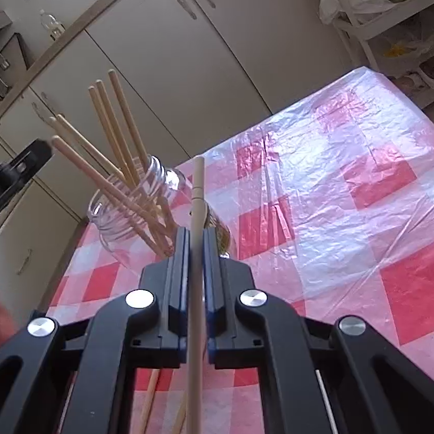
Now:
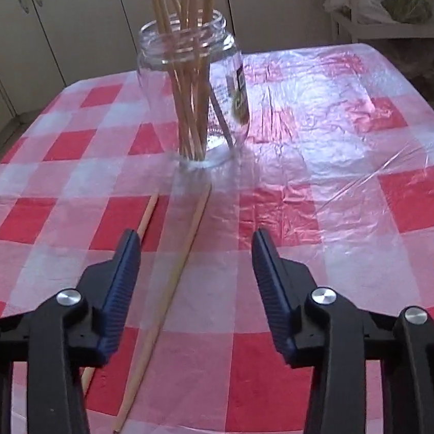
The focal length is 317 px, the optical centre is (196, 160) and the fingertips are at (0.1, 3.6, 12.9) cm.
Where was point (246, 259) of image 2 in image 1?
[240, 397]
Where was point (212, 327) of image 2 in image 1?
out of view
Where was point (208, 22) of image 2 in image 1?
[148, 167]
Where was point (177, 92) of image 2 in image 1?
[154, 245]
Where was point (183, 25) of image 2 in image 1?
[126, 179]
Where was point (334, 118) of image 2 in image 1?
[333, 196]
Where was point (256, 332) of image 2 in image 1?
out of view
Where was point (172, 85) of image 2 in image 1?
[146, 243]
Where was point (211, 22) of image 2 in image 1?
[150, 166]
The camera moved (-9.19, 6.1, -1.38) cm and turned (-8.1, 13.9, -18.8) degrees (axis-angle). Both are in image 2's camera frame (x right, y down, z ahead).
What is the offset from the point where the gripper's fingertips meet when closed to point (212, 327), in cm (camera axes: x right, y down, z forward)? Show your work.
Same point in image 1: out of view, so can't triangulate
Estimated depth ~ 16.0 cm
Right of the camera ~ 0.9 cm
Down from the camera ~ 9.3 cm
From the fingertips = (right, down, depth) - fingertips = (0.9, 9.3, 16.0) - (0.1, 3.6, 12.9) = (0.8, 5.7, 3.1) cm
If I closed now, would that point be between the fingertips? no
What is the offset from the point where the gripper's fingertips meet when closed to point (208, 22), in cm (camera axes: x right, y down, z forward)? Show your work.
Same point in image 1: (148, 167)
Lens distortion: large, but it mostly cancels out here
Without the rotation = (148, 167) rotated by (8.1, -13.9, 18.8) degrees = (73, 91)
Shift in x = 73 - 208 = -135 px
Pixels from centre = 73 - 196 = -123 px
Depth = (focal length * move right - pixels from centre * move ahead) / shift = (317 * (-9.19) - (-123) * (-1.38)) / (-135) = (-2913.23 - 169.74) / (-135) = -3082.97 / (-135) = 22.8 cm
Right of the camera ~ 0.9 cm
Down from the camera ~ -10.6 cm
From the fingertips = (right, down, depth) - fingertips = (0.9, -10.6, 22.8) - (0.1, 3.6, 12.9) = (0.8, -14.2, 9.9) cm
If I closed now, would that point be between the fingertips? no
